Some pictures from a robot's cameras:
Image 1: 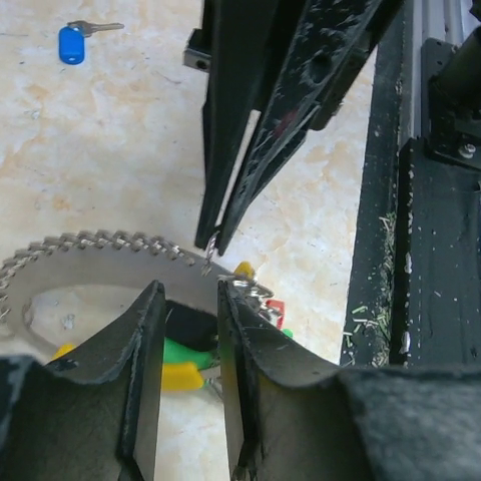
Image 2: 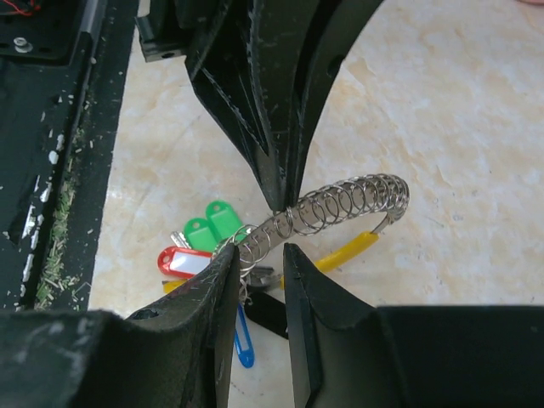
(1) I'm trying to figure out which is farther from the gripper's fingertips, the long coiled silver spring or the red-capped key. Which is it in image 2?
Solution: The red-capped key
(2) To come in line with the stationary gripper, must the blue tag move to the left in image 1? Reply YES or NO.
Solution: NO
